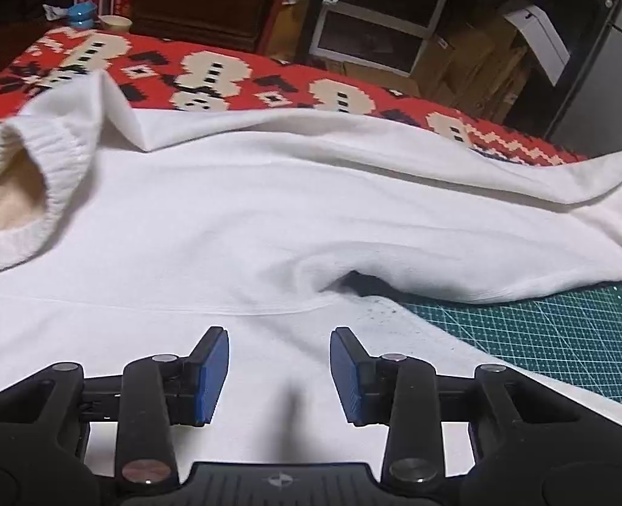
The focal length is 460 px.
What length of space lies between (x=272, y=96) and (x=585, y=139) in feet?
5.030

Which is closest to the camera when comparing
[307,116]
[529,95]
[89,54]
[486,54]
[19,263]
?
[19,263]

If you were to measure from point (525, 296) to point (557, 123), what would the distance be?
1432 mm

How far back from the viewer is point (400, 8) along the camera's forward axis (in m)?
1.524

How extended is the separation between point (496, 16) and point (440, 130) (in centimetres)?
122.9

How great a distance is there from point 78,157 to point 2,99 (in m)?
0.173

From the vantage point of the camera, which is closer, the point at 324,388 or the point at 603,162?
the point at 324,388

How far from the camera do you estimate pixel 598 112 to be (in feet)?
4.464

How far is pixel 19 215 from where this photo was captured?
22.0 centimetres

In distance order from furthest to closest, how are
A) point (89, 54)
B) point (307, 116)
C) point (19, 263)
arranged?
1. point (89, 54)
2. point (307, 116)
3. point (19, 263)

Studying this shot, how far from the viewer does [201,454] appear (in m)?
0.175

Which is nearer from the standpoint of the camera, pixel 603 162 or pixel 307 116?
pixel 307 116

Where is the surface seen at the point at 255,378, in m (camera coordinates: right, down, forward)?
(-0.025, 0.058, 0.203)

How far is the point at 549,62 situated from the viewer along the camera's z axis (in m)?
1.307

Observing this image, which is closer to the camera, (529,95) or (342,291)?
(342,291)

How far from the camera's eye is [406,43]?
5.339ft

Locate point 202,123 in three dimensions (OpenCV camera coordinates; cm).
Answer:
(-7.7, -9.2, 30.9)

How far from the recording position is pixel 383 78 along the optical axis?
1568 millimetres

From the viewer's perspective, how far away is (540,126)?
1490 mm

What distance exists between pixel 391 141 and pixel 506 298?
0.155 metres

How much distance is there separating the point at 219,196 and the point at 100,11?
1.657 m

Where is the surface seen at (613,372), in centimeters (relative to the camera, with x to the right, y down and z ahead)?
(23.0, 9.2, 28.1)

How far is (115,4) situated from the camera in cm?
143.8
